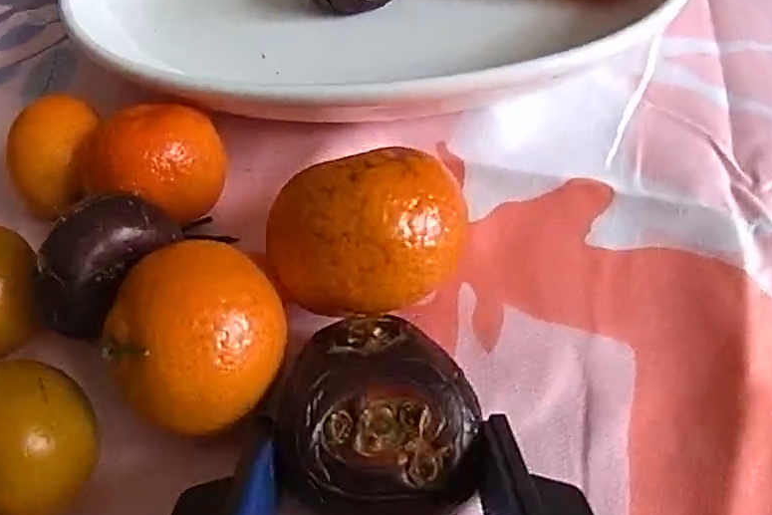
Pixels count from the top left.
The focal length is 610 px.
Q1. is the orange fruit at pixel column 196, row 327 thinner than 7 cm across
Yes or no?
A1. Yes.

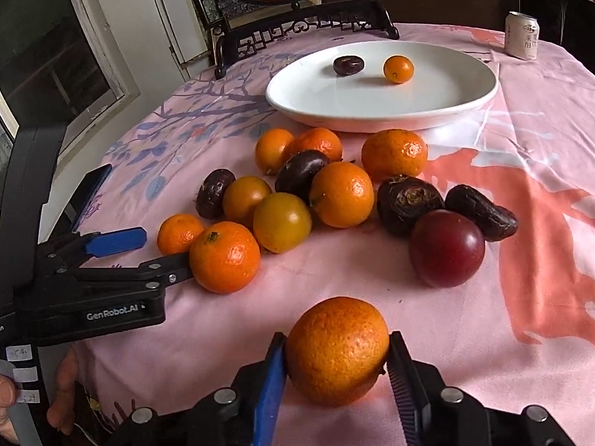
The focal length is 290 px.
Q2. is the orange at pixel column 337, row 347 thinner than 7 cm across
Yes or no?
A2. Yes.

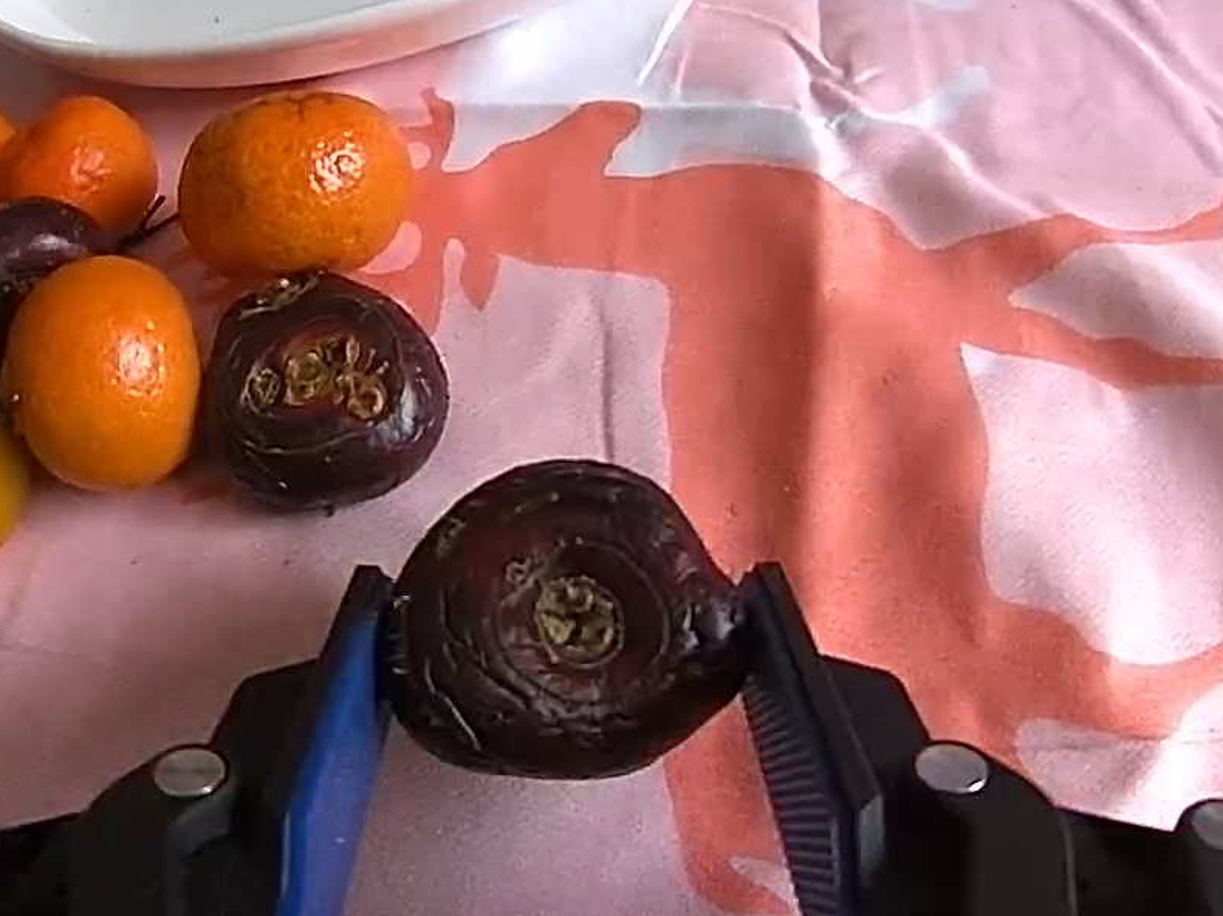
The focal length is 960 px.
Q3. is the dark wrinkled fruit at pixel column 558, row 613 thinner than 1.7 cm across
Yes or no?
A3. No.

